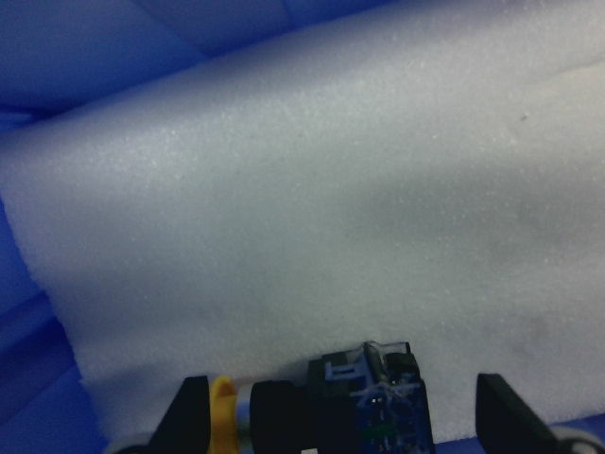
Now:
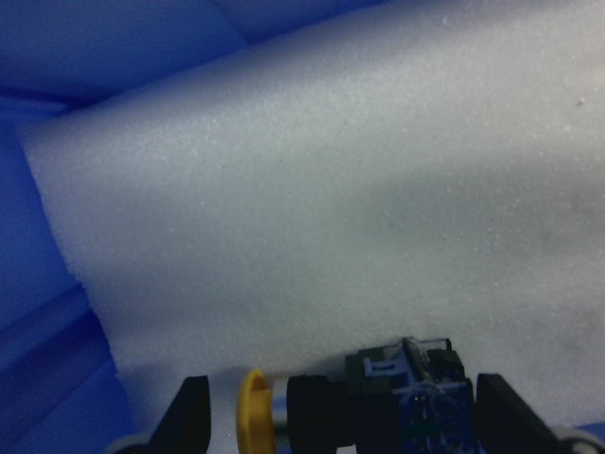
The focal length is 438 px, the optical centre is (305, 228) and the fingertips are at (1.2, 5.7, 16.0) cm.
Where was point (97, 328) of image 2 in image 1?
[62, 335]
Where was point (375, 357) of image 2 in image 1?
[337, 361]
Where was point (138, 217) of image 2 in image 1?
[100, 226]
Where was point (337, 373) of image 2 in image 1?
[298, 378]
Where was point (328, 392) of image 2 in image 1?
[292, 396]
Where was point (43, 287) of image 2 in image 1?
[6, 294]
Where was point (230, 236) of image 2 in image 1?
[190, 245]
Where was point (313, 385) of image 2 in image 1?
[277, 389]
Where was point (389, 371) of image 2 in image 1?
[349, 374]
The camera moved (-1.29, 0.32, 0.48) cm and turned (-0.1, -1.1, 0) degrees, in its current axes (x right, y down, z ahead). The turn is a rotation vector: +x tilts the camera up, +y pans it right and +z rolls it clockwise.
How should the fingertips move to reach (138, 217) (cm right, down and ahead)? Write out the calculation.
Match in image 1: (100, 226)
Lens distortion: small
Corrected for the turn = (100, 226) rotated by (0.1, 1.1, 0) degrees = (110, 225)
Parallax in x = 110 - 138 = -28 px
Pixels from centre = 110 - 305 = -195 px
Depth = (focal length × move right - pixels from centre × move ahead) / parallax = (438 × (-1.29) - (-195) × 0.48) / (-28) = (-565.02 - (-93.6)) / (-28) = -471.42 / (-28) = 16.8 cm
Right of the camera = (x - centre x) × depth / focal length = (138 - 305) × 16.8 / 438 = -6.4 cm
Down from the camera = (y - centre y) × depth / focal length = (217 - 228) × 16.8 / 438 = -0.4 cm
From the fingertips = (right, down, depth) - fingertips = (-6.4, -0.4, 16.8) - (1.2, 5.7, 16.0) = (-7.6, -6.1, 0.8) cm
If I closed now, would that point be between the fingertips? no
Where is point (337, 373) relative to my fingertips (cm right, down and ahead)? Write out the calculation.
Match in image 1: (298, 378)
Lens distortion: small
Corrected for the turn = (298, 378) rotated by (0.1, 1.1, 0) degrees = (306, 377)
Parallax in x = 306 - 337 = -31 px
Pixels from centre = 306 - 305 = 1 px
Depth = (focal length × move right - pixels from centre × move ahead) / parallax = (438 × (-1.29) - 1 × 0.48) / (-31) = (-565.02 - 0.48) / (-31) = -565.5 / (-31) = 18.2 cm
Right of the camera = (x - centre x) × depth / focal length = (337 - 305) × 18.2 / 438 = 1.3 cm
Down from the camera = (y - centre y) × depth / focal length = (373 - 228) × 18.2 / 438 = 6.0 cm
From the fingertips = (right, down, depth) - fingertips = (1.3, 6.0, 18.2) - (1.2, 5.7, 16.0) = (0.1, 0.3, 2.2) cm
If I closed now, would that point be between the fingertips? no
